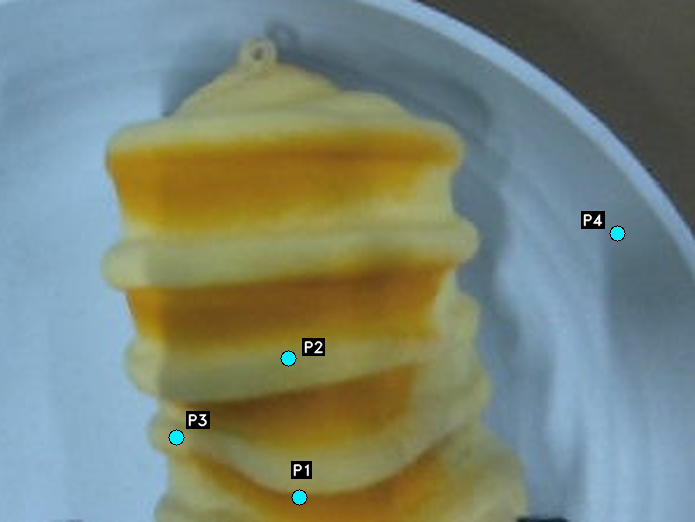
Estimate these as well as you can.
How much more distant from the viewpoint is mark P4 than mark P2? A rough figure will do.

3 centimetres

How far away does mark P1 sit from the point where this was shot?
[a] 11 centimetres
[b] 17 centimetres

[b] 17 centimetres

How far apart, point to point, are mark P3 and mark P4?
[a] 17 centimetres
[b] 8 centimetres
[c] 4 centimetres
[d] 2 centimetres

[b] 8 centimetres

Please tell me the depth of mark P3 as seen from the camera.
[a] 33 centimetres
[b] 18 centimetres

[b] 18 centimetres

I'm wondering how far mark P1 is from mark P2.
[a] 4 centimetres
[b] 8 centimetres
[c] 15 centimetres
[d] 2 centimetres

[d] 2 centimetres

